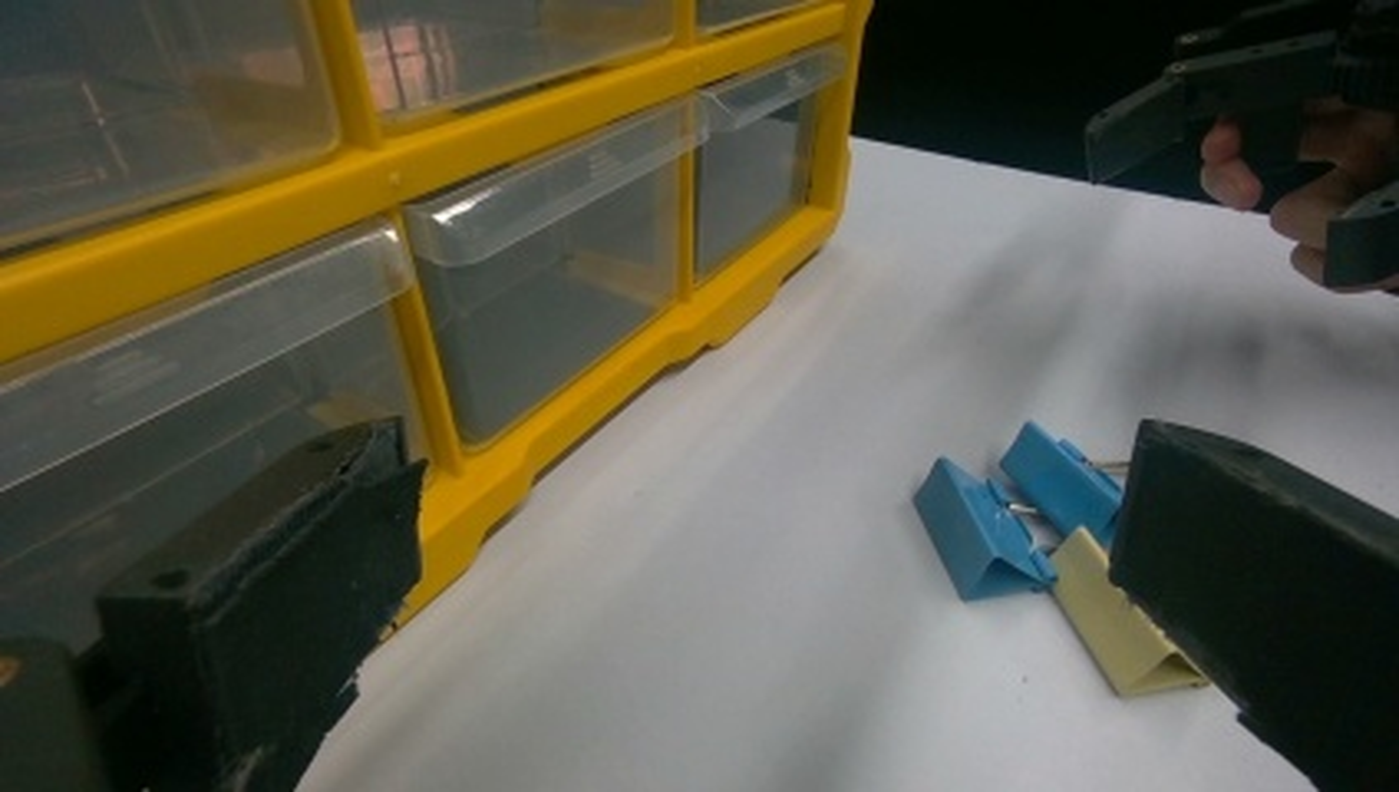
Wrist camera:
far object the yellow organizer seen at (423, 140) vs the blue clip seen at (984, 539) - the blue clip
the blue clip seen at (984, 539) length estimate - 1.7 inches
